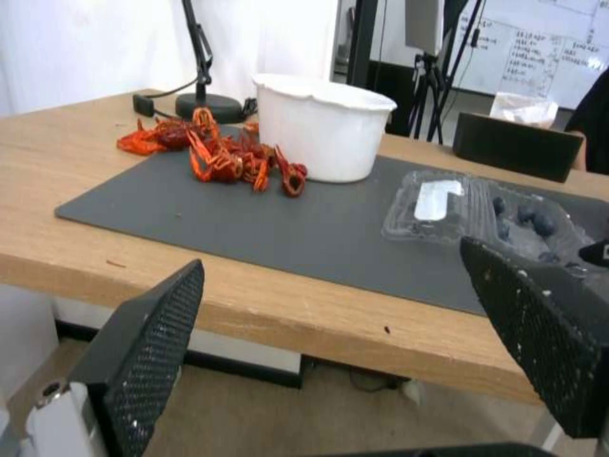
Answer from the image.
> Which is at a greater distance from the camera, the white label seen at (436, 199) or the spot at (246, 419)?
the spot at (246, 419)
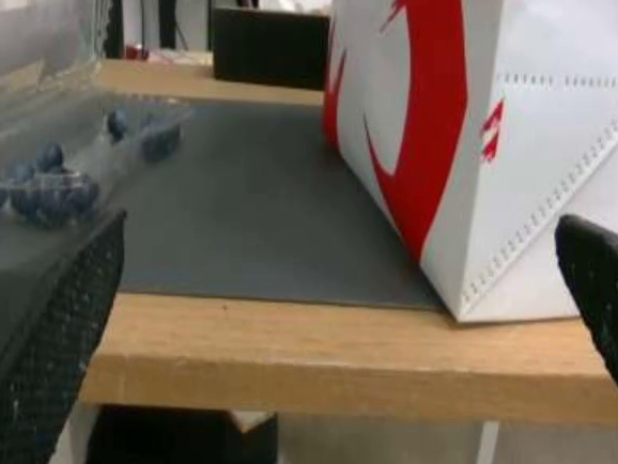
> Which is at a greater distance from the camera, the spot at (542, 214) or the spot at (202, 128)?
the spot at (202, 128)
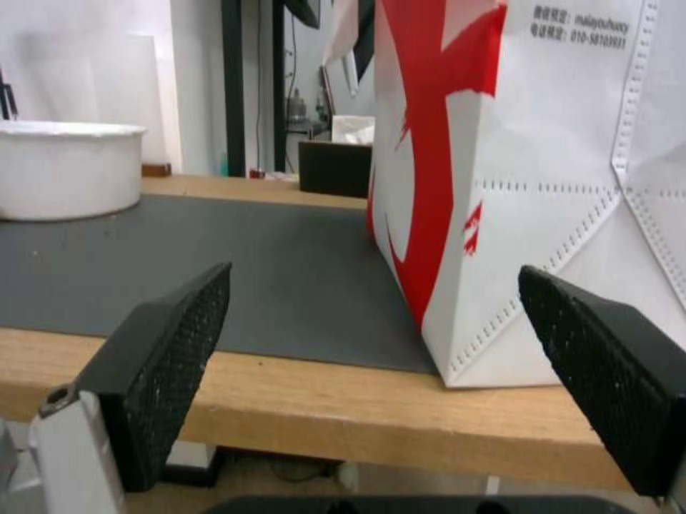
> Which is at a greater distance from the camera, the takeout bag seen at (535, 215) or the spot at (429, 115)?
the spot at (429, 115)
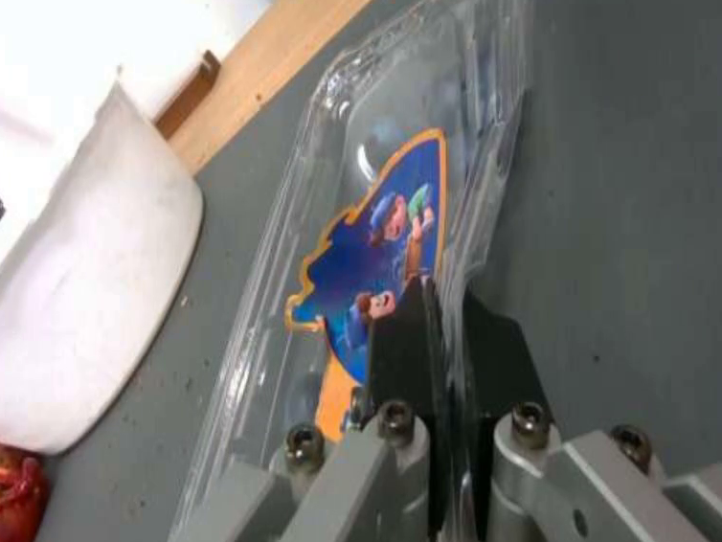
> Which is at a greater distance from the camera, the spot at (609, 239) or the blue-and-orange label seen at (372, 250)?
the blue-and-orange label seen at (372, 250)
